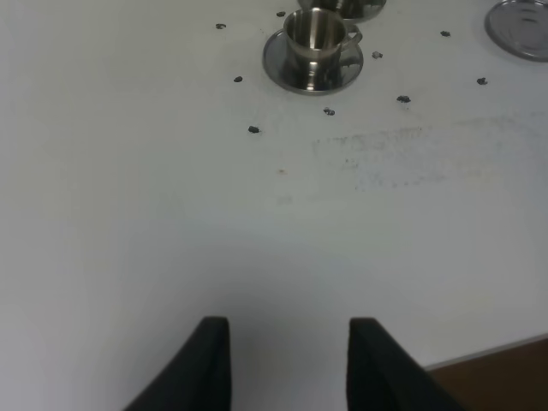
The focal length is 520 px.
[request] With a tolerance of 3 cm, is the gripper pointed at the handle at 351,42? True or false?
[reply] False
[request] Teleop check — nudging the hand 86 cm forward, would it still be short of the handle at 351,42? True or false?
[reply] False
